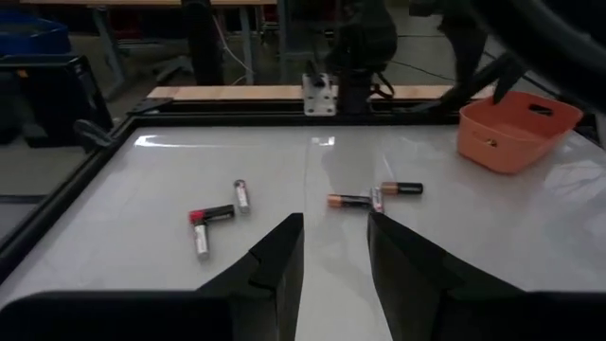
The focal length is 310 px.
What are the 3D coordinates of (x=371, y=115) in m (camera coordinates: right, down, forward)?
(0.110, -0.096, 0.506)

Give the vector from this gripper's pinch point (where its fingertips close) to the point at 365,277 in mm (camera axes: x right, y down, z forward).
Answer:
(46, 76, 171)

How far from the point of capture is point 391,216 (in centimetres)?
34.2

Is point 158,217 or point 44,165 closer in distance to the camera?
point 158,217

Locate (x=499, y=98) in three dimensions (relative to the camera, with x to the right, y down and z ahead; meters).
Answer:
(0.195, -0.076, 0.306)

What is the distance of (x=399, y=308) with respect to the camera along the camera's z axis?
0.256 ft

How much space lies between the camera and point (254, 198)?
1.205 feet

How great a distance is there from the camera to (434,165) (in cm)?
42.1

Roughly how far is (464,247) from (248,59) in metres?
2.811

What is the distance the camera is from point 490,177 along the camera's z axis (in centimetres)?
40.0

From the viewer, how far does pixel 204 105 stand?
0.545 metres

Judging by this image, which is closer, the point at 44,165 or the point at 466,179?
the point at 466,179

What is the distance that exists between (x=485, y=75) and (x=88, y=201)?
22.50 inches

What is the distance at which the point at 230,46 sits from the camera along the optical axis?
123.44 inches

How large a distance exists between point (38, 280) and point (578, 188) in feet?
1.966

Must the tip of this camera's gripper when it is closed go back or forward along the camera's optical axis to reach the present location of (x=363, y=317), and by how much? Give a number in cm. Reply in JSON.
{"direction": "forward", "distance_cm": 14.1}

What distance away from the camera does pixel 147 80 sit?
2.990m

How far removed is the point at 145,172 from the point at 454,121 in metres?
0.481

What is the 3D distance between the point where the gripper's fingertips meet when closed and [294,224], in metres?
0.021

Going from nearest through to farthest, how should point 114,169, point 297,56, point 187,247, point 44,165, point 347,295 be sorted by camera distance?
1. point 347,295
2. point 187,247
3. point 114,169
4. point 44,165
5. point 297,56

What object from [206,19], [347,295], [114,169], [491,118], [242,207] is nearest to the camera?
[347,295]

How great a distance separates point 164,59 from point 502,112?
3607 millimetres

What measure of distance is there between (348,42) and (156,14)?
2.977 metres

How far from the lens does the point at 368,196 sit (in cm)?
35.8

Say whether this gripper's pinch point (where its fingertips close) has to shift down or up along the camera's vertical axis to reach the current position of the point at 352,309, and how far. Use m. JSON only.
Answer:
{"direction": "down", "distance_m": 0.095}

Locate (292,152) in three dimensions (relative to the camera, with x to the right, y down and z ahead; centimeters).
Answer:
(-1.9, -3.0, 44.5)
